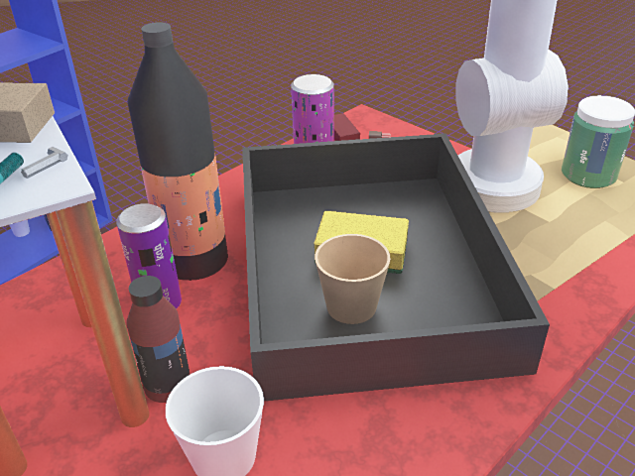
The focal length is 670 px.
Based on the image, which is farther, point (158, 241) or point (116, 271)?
point (116, 271)

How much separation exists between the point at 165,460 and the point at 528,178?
24.67 inches

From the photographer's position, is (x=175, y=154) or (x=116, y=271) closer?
(x=175, y=154)

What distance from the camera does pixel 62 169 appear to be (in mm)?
529

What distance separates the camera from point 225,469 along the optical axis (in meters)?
0.597

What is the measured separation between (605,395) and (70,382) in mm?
1317

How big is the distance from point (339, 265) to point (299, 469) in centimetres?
25.5

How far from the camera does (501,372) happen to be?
70.7 centimetres

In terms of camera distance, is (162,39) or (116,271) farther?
(116,271)

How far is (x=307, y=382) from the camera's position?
68.2 cm

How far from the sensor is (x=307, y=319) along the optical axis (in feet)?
2.568

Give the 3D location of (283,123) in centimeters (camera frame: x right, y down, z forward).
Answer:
(-14.0, -46.8, 272.2)

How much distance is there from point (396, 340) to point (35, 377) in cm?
39.4

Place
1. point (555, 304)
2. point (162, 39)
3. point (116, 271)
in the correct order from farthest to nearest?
point (116, 271) → point (555, 304) → point (162, 39)

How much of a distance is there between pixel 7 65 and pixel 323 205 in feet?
3.847

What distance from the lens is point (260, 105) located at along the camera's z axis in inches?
112.35

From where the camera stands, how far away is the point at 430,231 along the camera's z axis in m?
0.914

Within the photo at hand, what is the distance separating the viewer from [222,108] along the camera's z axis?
2.838 m

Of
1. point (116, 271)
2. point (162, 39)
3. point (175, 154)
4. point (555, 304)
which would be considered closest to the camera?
point (162, 39)

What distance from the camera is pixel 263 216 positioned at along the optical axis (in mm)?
949

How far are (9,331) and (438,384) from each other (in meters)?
0.497

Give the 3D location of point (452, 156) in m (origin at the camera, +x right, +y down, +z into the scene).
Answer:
(0.189, -0.114, 0.933)

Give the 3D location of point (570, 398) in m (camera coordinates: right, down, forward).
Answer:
(0.603, 0.383, 1.593)
